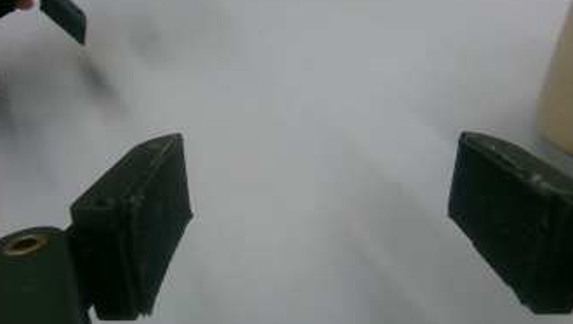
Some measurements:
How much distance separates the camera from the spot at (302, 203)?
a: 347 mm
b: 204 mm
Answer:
b
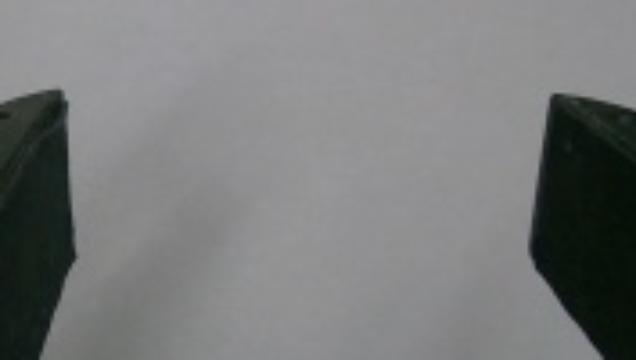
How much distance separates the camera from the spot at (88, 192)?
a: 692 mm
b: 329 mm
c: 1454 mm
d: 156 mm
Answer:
d
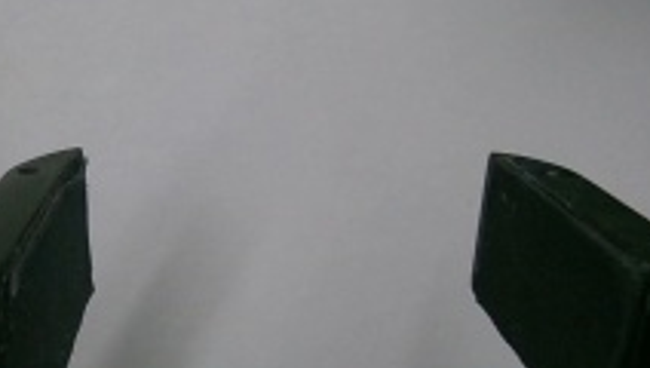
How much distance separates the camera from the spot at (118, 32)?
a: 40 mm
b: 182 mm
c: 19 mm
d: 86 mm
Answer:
b
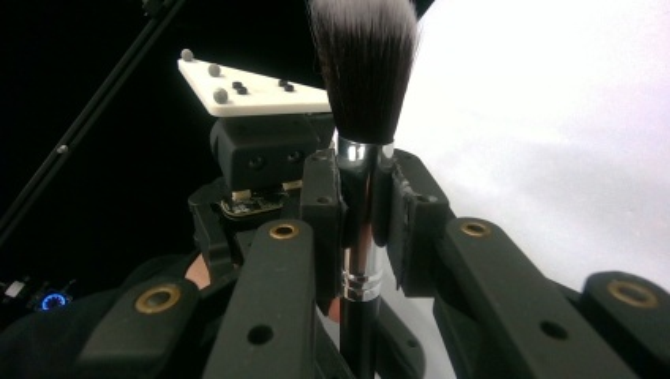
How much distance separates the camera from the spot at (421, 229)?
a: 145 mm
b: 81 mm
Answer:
b
